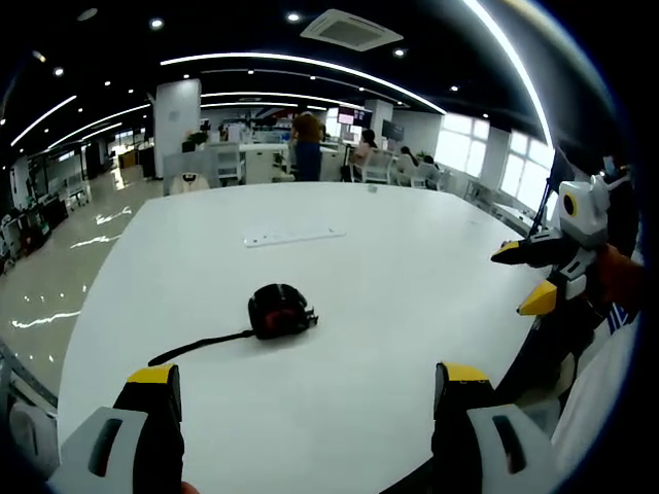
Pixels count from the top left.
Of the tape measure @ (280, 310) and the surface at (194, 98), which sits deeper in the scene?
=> surface at (194, 98)
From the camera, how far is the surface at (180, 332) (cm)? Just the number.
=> 30.3
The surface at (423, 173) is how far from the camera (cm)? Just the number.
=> 336.9
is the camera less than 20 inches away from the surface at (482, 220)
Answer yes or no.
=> No
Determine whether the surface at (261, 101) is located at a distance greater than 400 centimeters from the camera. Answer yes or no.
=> Yes
